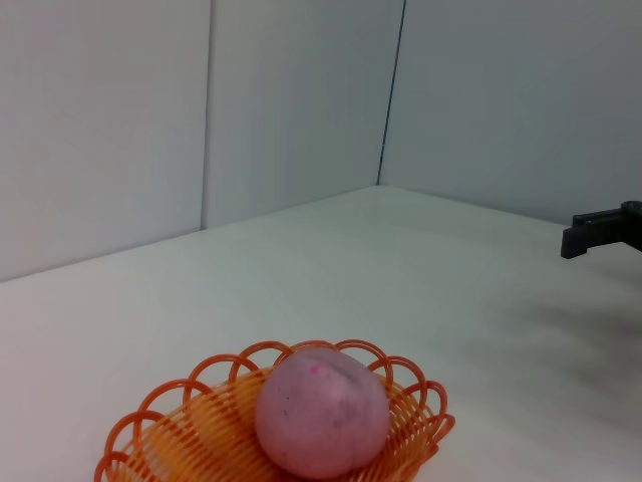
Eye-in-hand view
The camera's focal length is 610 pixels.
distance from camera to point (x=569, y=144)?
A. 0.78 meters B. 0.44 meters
A. 0.78 meters
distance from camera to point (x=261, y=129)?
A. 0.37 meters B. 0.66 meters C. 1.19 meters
B. 0.66 meters
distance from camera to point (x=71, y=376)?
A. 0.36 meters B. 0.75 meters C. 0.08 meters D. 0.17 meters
A. 0.36 meters
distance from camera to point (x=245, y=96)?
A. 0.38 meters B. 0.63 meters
B. 0.63 meters
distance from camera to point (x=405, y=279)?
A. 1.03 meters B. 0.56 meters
B. 0.56 meters
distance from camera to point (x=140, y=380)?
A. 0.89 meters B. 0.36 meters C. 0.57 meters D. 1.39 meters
B. 0.36 meters
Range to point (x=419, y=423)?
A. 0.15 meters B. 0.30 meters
B. 0.30 meters
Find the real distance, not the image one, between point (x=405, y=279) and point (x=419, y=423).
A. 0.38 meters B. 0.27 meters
B. 0.27 meters
